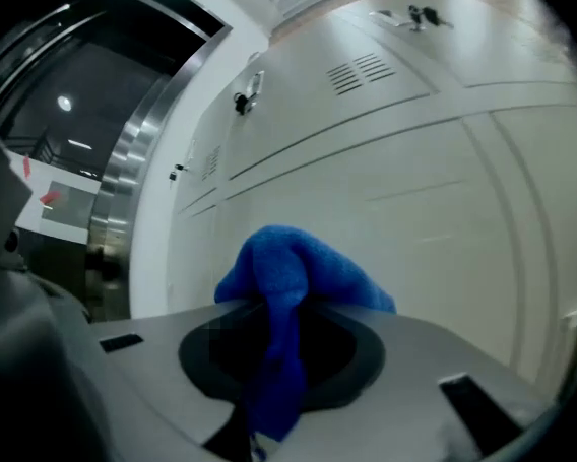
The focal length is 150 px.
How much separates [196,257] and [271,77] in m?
0.352

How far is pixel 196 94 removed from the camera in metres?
0.478

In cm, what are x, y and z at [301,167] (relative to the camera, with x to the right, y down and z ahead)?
(1.2, -5.9, 13.4)

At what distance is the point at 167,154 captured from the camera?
40.8 cm

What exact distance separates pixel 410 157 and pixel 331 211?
6.8 cm

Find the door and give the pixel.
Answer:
(446, 195)

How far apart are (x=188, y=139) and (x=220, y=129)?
0.325 m

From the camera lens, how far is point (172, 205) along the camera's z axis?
0.419 meters

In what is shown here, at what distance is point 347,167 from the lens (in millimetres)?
108

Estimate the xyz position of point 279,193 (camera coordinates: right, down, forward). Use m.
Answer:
(-0.008, -0.036, 0.145)

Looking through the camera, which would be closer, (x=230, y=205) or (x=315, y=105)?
(x=315, y=105)

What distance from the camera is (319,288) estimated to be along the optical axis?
0.096 meters

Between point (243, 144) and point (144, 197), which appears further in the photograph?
point (144, 197)

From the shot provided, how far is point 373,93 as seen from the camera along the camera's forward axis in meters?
0.098

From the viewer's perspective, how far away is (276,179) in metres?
0.151

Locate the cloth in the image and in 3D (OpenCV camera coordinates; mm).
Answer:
[289, 295], at (0, 41, 94)

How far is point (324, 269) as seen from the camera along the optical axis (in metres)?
0.095

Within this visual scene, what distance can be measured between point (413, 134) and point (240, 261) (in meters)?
0.155
